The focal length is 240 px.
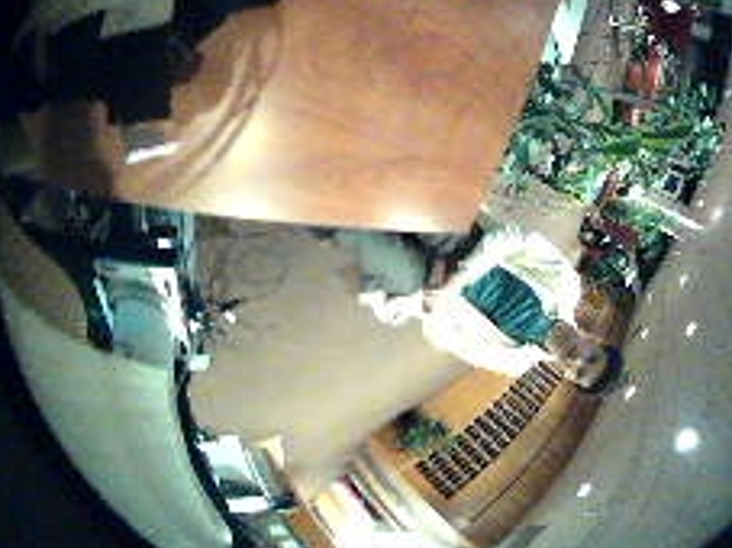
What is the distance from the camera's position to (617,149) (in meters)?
0.227

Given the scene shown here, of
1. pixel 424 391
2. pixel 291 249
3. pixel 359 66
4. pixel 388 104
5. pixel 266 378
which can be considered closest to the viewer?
pixel 359 66

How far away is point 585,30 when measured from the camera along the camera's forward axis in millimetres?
871

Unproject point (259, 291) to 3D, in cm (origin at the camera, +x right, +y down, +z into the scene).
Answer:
(-55.1, 11.2, 127.9)

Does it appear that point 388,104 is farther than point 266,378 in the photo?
No

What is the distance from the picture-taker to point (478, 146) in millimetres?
316

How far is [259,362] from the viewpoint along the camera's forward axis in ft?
5.303

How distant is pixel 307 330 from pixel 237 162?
1.523 metres

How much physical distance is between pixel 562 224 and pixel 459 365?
9.711ft

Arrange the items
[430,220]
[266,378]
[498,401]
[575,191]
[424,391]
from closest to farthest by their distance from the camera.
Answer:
1. [430,220]
2. [575,191]
3. [266,378]
4. [424,391]
5. [498,401]

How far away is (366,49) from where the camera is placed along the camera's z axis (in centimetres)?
17.1

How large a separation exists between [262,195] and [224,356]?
1.558 meters

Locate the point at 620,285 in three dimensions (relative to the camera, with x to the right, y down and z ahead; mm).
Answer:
(6871, 962, 4569)

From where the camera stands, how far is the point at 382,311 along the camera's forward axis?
1.545 meters

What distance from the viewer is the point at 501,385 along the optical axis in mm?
4268

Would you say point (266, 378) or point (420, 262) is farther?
point (266, 378)

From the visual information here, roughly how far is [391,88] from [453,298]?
69.0cm

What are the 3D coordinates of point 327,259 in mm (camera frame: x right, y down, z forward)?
(-211, -73, 1351)

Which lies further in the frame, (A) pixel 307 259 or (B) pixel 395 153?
(A) pixel 307 259

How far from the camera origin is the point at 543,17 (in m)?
0.179

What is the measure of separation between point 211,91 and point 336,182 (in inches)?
6.18

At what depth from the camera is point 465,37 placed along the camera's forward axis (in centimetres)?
18.6

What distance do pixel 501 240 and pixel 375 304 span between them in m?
0.952
